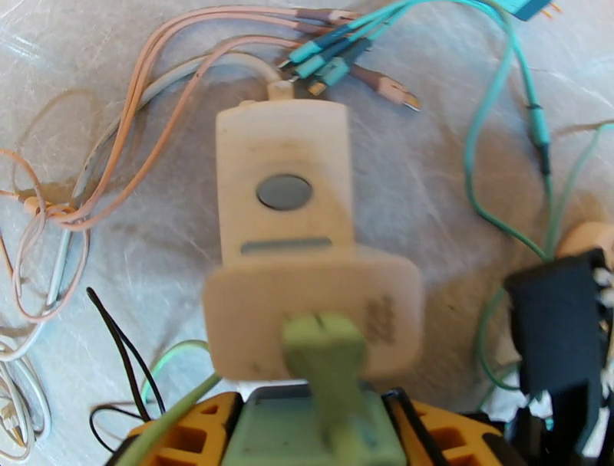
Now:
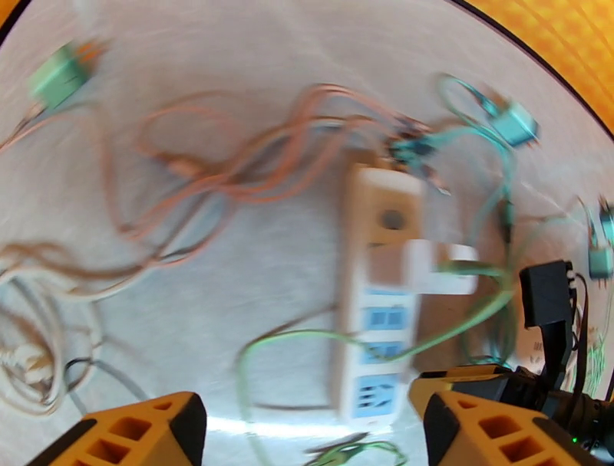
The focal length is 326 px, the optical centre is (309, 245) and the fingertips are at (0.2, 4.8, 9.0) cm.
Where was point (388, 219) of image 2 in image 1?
[277, 192]
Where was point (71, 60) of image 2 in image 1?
out of view
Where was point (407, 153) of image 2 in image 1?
[318, 62]
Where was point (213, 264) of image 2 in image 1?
[91, 304]
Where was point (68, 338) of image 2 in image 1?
[21, 391]
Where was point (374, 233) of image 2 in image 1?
[252, 223]
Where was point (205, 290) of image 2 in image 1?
[93, 333]
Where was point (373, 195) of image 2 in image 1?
[240, 156]
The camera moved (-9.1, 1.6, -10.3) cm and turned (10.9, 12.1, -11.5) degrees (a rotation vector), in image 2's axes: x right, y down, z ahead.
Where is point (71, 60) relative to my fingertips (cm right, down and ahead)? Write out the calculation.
In image 1: out of view, so can't triangulate
Depth ≈ 15.4 cm
Right of the camera ≈ -17.8 cm
Down from the camera ≈ -13.9 cm
From the fingertips = (right, down, depth) − fingertips = (-17.8, -13.9, 15.4) − (0.2, 4.8, 9.0) = (-18.0, -18.7, 6.4) cm
Between the fingers? no
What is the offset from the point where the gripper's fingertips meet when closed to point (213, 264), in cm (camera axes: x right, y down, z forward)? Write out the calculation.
In image 1: (91, 304)
Lens distortion: too large to triangulate
Depth ≈ 21.4 cm
Right of the camera ≈ -6.5 cm
Down from the camera ≈ 1.3 cm
From the fingertips = (right, down, depth) − fingertips = (-6.5, 1.3, 21.4) − (0.2, 4.8, 9.0) = (-6.7, -3.5, 12.4) cm
Between the fingers? no
